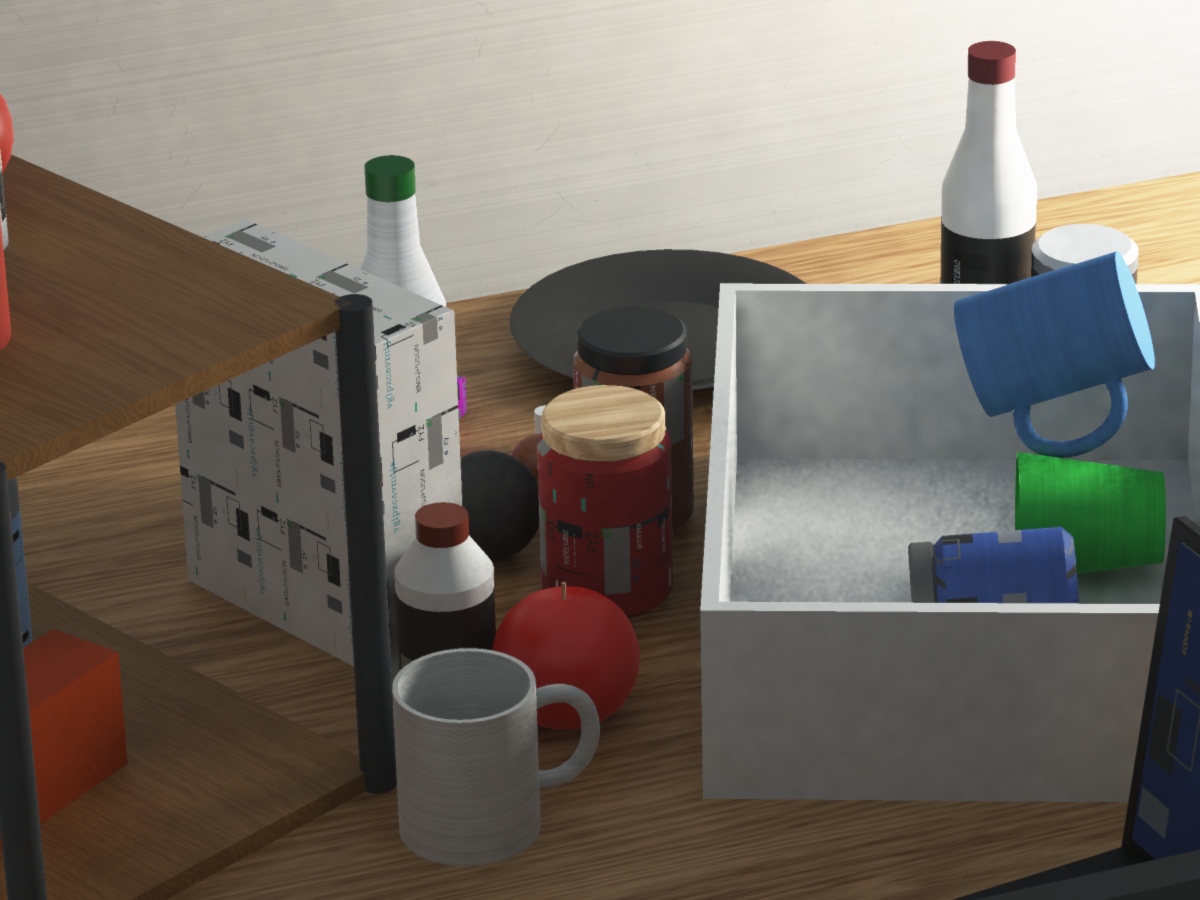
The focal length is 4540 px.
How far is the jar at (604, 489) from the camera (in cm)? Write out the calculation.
Actual span ≈ 12.5 cm
Endpoints: (602, 385), (607, 597)
Apparent span = √((607 - 602)² + (597 - 385)²) = 212 px
Distance from the camera = focal length × actual span / apparent span = 4540 × 12.5 / 212 = 267.7 cm
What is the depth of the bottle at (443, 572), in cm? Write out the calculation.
Actual span ≈ 8.3 cm
Endpoints: (440, 502), (447, 649)
Apparent span = √((447 - 440)² + (649 - 502)²) = 147 px
Distance from the camera = focal length × actual span / apparent span = 4540 × 8.3 / 147 = 256.3 cm
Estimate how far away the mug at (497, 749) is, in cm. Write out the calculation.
Actual span ≈ 11.4 cm
Endpoints: (493, 651), (503, 859)
Apparent span = √((503 - 493)² + (859 - 651)²) = 208 px
Distance from the camera = focal length × actual span / apparent span = 4540 × 11.4 / 208 = 248.8 cm
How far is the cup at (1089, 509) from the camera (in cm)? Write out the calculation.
Actual span ≈ 6.6 cm
Endpoints: (1081, 573), (1096, 463)
Apparent span = √((1096 - 1081)² + (573 - 463)²) = 111 px
Distance from the camera = focal length × actual span / apparent span = 4540 × 6.6 / 111 = 269.9 cm
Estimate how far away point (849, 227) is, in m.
3.29
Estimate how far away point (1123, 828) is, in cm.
246.5
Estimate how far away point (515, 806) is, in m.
2.44
